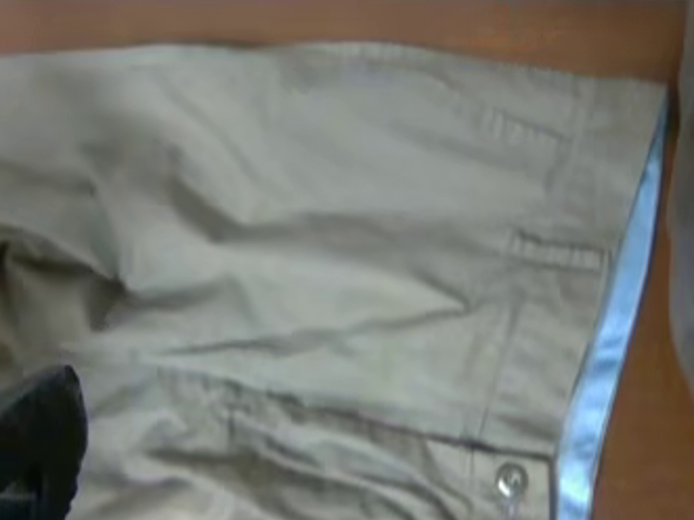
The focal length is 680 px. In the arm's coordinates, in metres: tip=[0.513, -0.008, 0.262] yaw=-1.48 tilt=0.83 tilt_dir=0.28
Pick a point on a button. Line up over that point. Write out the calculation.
Button: pixel (508, 479)
Where the gripper would land: (529, 442)
Offset right in the image ≈ -0.012 m
Offset up in the image ≈ -0.017 m
Image right, in the arm's axes = (cos(yaw), sin(yaw)) = (cos(-1.48), sin(-1.48)) = (0.091, -0.996)
Image up, in the arm's axes = (-sin(yaw), cos(yaw)) = (0.996, 0.091)
Move = offset right × image right + offset up × image up = -0.012 × (0.091, -0.996) + (-0.017) × (0.996, 0.091) = (-0.018, 0.010) m
Goal = tip + move = (0.513, -0.008) + (-0.018, 0.010) = (0.495, 0.002) m
Distance to move = √((-0.018)² + 0.010²) = 0.021 m
Lined up already (within 0.02 m)? 0.021 ≥ 0.02, so no
